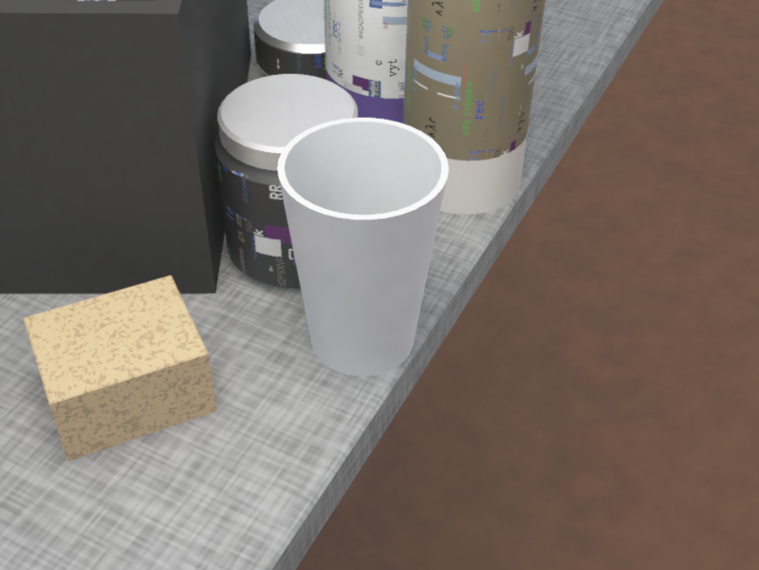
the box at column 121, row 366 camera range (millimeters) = 460
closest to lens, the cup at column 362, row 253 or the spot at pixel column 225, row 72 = cup at column 362, row 253
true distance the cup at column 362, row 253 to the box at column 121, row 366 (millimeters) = 123
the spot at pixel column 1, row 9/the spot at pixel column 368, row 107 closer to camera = spot at pixel column 1, row 9
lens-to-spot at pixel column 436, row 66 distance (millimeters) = 551
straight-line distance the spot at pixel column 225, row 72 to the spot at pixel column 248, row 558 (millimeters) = 297
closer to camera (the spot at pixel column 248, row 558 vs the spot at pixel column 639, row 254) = spot at pixel column 248, row 558
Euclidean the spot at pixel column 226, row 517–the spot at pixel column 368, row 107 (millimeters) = 295
